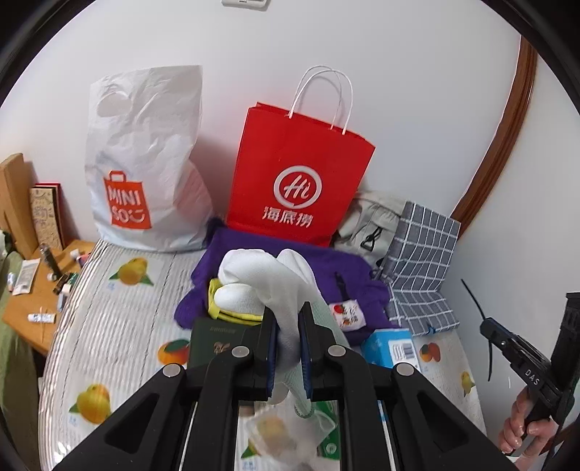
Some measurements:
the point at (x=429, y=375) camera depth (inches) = 14
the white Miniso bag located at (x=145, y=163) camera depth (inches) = 9
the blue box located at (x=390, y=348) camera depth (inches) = 12
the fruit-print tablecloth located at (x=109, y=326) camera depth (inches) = 10
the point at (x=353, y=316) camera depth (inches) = 15
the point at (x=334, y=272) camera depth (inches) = 19
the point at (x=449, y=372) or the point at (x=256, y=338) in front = point at (x=256, y=338)
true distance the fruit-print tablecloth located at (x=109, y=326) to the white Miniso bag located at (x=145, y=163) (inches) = 10
